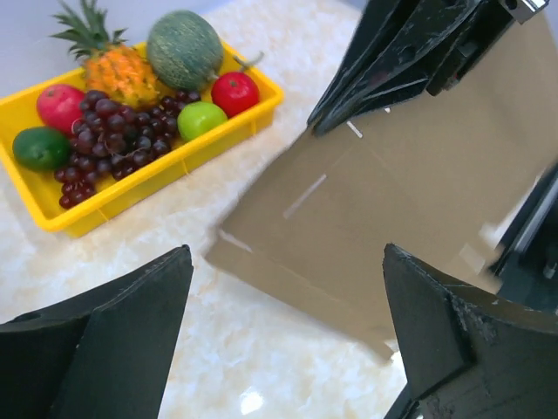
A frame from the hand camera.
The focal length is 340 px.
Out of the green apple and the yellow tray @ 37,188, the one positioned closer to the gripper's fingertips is the green apple.
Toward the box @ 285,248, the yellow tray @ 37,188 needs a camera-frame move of 32.5 cm to the right, 6.3 cm down and 13.8 cm back.
